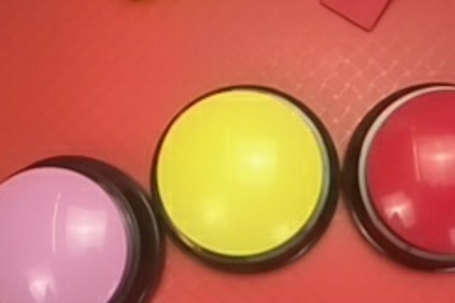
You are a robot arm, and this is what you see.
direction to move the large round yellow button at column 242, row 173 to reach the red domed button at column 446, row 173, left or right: right
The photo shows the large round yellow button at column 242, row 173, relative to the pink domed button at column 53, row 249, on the right.
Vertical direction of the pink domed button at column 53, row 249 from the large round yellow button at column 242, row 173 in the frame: down
